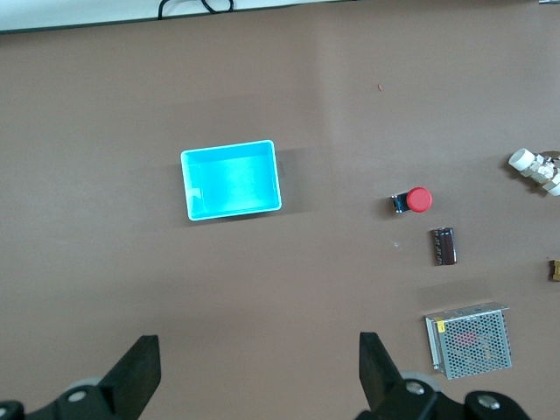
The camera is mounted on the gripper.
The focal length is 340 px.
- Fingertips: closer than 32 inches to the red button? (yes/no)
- yes
